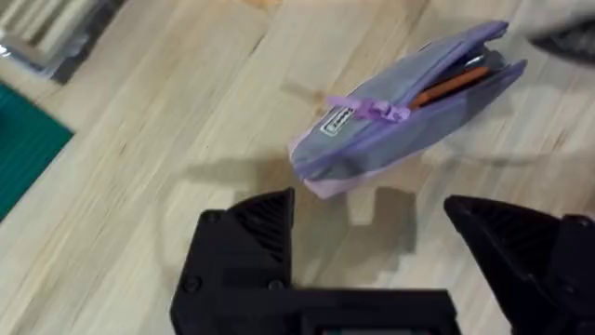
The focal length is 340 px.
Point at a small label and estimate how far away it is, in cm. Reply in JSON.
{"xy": [336, 122], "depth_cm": 28.5}
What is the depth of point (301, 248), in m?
0.34
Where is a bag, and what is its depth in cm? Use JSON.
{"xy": [373, 130], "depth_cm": 26.1}
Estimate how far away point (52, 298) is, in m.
0.32
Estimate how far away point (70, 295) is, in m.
0.33
